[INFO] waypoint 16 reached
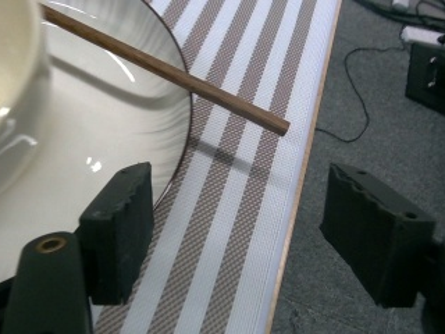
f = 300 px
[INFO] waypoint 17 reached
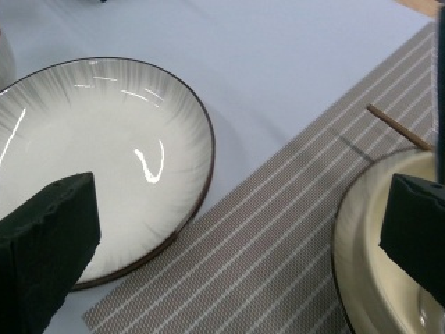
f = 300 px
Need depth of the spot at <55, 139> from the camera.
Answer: about 9.2 inches
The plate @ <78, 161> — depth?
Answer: about 8.9 inches
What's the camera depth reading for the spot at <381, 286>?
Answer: about 5.1 inches
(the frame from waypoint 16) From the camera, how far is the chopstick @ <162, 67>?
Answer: about 5.6 inches
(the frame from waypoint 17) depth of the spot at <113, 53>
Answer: about 12.2 inches
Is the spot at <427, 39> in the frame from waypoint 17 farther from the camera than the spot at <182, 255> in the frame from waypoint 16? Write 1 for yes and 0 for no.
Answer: 1
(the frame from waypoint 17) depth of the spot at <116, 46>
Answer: about 12.4 inches
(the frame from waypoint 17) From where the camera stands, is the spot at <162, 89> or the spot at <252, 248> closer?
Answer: the spot at <252, 248>
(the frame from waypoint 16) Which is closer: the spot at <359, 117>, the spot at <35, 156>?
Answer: the spot at <35, 156>
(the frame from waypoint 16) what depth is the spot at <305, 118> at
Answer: about 7.9 inches
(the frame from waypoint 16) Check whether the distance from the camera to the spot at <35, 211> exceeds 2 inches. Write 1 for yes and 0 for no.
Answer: 1
